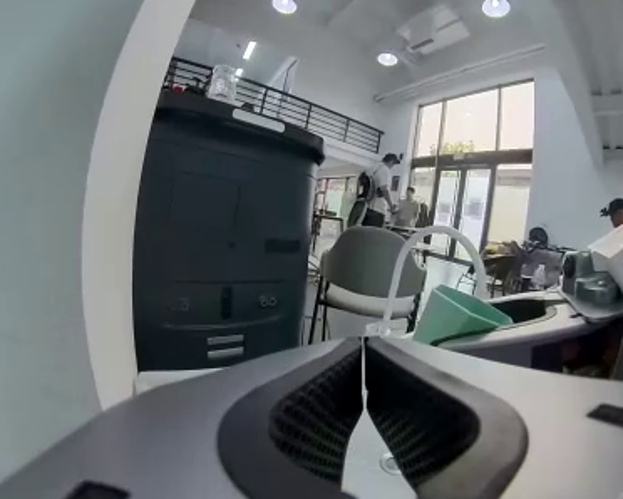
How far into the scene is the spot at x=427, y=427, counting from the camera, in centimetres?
approx. 6.9 centimetres
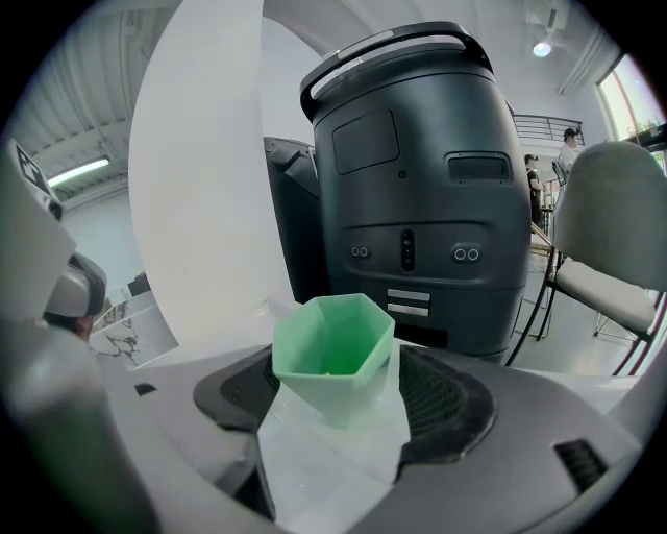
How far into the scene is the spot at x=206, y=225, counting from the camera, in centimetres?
approx. 19.9 centimetres
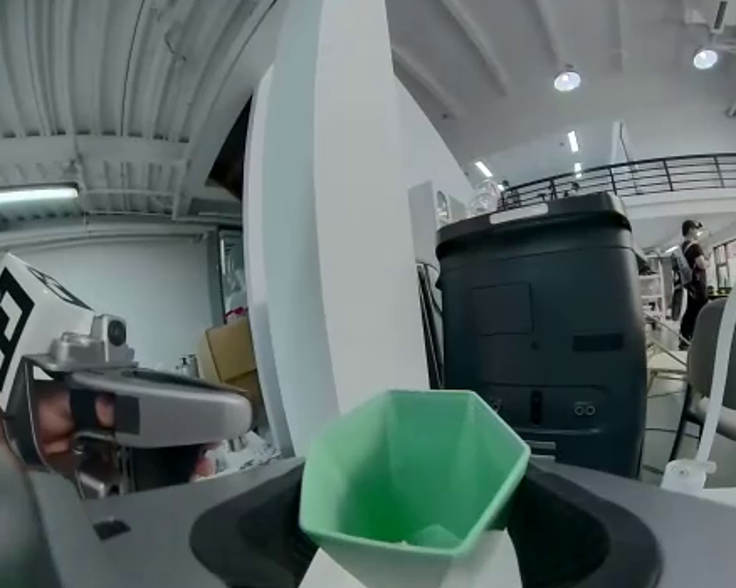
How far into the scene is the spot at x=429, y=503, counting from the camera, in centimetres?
approx. 9.2 centimetres
